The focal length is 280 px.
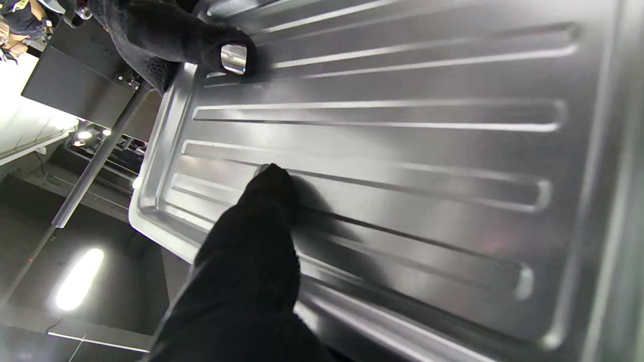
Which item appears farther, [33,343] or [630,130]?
[33,343]

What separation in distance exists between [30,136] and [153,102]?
13.637 feet

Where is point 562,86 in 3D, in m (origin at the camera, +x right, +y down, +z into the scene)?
(0.074, -0.032, 0.081)

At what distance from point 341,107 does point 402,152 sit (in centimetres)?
4.2

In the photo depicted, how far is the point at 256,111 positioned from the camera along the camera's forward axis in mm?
178

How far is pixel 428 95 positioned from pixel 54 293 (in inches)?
163.41

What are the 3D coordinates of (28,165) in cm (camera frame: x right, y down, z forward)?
(-437.8, -41.7, 412.1)

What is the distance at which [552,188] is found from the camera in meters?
0.077

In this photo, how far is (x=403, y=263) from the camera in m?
0.098

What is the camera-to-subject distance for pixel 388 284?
100mm

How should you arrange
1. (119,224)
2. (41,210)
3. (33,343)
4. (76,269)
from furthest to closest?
(119,224) → (41,210) → (76,269) → (33,343)

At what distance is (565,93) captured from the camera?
80 mm

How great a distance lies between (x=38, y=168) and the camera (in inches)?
169.06

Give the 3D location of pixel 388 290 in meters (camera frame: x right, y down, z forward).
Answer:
(0.026, 0.036, 0.099)

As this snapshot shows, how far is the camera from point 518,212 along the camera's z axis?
81 millimetres

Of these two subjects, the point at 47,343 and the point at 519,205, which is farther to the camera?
the point at 47,343

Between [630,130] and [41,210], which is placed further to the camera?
[41,210]

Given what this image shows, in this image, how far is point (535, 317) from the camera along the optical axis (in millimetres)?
74

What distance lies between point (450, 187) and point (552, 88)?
0.136 feet

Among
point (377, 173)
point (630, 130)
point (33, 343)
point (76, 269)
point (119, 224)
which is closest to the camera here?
point (630, 130)

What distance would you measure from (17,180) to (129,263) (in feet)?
6.209

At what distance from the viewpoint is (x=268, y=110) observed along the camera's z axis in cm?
17.1

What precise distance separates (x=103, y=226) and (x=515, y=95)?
572.4 cm
